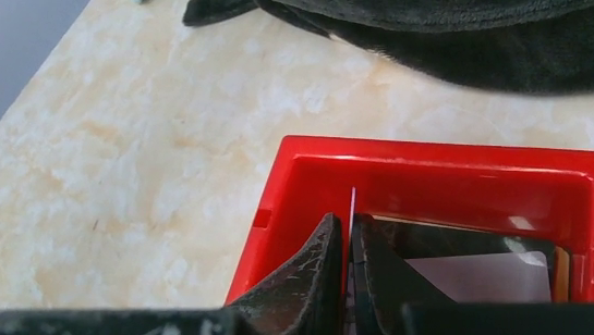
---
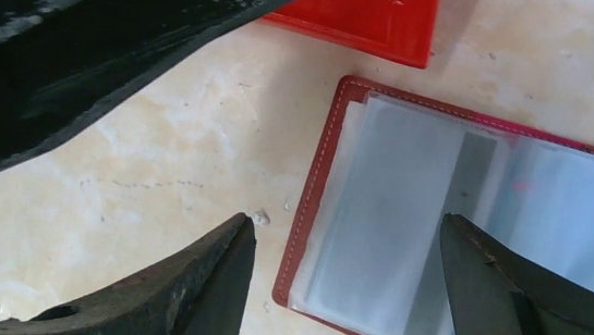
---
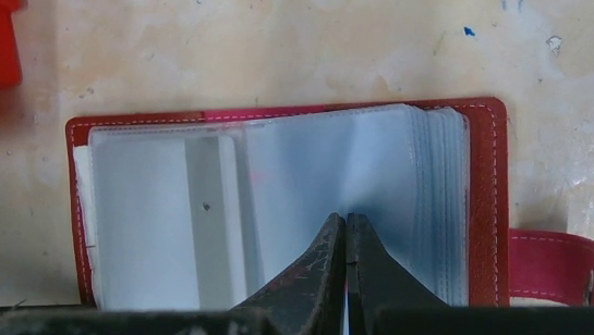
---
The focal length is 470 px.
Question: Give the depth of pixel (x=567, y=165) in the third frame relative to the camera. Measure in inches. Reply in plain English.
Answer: Somewhere near 5.2 inches.

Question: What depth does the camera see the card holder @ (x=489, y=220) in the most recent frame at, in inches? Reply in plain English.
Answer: It's 5.6 inches away.

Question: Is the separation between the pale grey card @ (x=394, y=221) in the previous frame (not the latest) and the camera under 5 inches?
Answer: nope

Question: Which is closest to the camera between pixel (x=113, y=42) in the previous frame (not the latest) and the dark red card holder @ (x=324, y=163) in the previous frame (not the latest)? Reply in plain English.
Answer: Pixel (x=113, y=42) in the previous frame (not the latest) is in front.

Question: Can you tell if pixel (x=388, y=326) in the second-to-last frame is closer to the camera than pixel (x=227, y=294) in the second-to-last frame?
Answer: nope

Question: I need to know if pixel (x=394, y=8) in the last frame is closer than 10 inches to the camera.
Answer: yep

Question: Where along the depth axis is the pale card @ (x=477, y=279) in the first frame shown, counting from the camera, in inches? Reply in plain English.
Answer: About 7.0 inches.

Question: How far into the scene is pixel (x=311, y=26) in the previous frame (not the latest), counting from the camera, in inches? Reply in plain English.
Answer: Around 6.9 inches.

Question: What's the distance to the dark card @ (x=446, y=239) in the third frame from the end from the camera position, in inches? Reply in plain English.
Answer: 7.5 inches or so.

